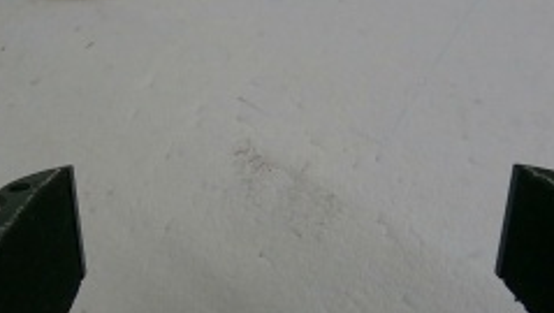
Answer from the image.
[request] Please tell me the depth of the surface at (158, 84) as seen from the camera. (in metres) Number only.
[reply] 0.230
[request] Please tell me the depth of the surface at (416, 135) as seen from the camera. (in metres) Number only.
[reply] 0.218
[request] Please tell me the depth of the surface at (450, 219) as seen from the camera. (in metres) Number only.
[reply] 0.196
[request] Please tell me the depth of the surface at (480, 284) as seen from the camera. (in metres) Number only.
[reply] 0.182
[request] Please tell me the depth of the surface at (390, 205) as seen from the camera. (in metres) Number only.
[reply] 0.199
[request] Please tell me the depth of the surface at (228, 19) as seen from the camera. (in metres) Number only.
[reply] 0.255
